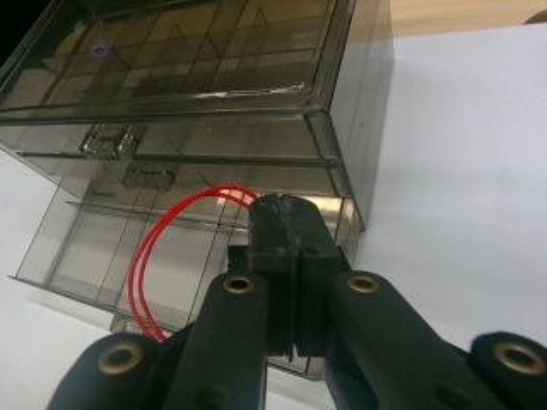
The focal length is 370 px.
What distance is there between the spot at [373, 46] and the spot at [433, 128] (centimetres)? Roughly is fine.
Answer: 7cm
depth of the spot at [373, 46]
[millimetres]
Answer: 186mm
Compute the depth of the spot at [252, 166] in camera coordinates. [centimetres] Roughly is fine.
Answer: 17cm
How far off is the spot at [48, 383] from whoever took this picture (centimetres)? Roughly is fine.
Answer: 23cm
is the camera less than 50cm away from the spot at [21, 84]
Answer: yes
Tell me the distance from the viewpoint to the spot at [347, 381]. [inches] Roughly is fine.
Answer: 3in
